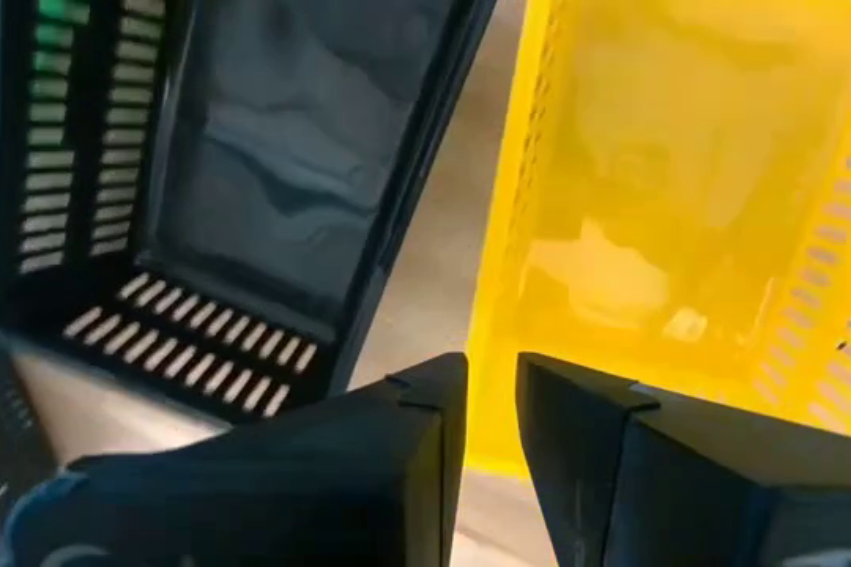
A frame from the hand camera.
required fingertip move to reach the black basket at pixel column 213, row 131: Left 10.3 centimetres, up 4.5 centimetres and forward 11.3 centimetres.
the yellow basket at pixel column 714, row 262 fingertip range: 12.4 centimetres.
